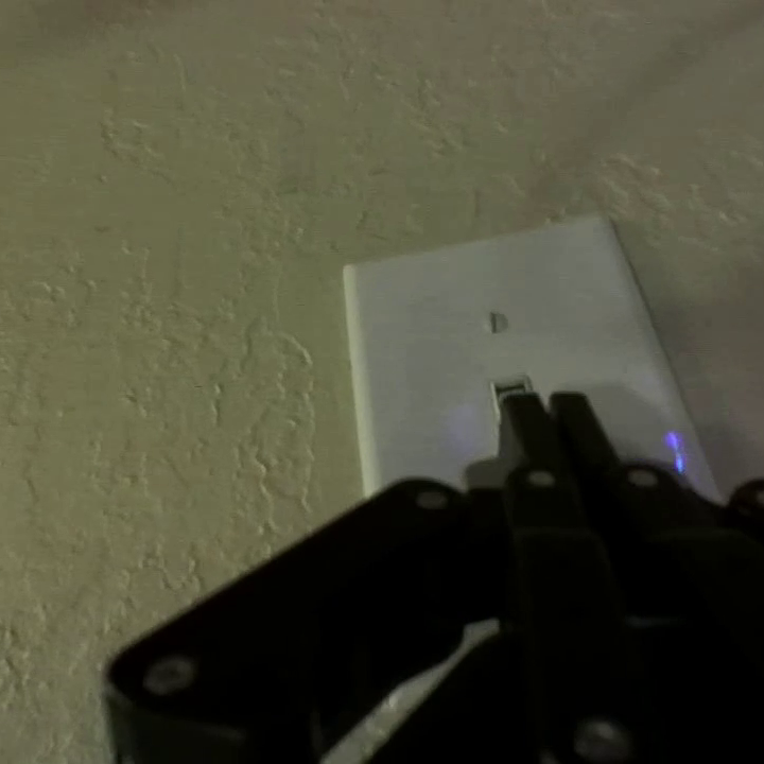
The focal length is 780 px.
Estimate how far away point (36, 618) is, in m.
0.189
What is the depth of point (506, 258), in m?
0.226
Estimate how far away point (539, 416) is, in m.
0.155
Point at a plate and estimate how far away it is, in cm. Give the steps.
Pixel: (428, 341)
Edges: (352, 387), (666, 354)
Apparent span = √((666 − 352)² + (387 − 354)²) = 316 px
True span ≈ 8.2 cm
Depth = focal length × true span / apparent span = 780 × 8.2 / 316 = 20.2 cm
